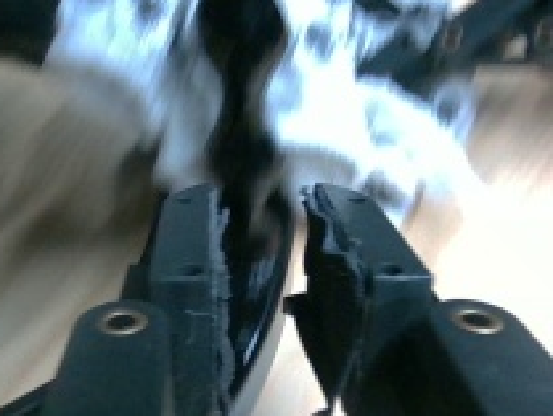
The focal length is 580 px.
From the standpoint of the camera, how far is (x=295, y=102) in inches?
4.59

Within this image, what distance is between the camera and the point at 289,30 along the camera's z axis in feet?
0.376

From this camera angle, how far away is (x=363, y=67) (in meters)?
0.166

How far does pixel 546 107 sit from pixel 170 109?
14.8 cm

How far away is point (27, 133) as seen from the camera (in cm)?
19.8

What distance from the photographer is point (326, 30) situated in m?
0.121

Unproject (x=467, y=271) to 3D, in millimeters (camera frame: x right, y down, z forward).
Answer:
(52, 18, 164)

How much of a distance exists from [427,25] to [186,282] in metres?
0.124

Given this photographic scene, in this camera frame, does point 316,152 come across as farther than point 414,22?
No

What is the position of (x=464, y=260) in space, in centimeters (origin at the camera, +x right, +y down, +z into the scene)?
(5.2, 1.5, 16.6)

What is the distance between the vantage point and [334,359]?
0.088m

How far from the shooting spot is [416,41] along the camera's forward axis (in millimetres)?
167

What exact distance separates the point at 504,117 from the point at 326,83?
11.0 cm

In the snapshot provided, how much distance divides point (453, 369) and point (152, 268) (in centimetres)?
4.2

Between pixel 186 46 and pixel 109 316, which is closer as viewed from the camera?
pixel 109 316

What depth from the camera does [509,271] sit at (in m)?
0.164

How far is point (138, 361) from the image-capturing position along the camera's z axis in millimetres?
65

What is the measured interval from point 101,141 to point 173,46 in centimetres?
8.8

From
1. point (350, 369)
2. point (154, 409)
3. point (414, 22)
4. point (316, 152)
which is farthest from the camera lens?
point (414, 22)

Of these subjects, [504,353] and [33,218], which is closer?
[504,353]

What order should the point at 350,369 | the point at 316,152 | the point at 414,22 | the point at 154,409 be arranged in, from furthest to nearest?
1. the point at 414,22
2. the point at 316,152
3. the point at 350,369
4. the point at 154,409

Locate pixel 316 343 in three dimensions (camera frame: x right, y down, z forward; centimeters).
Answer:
(0.6, 2.2, 9.5)
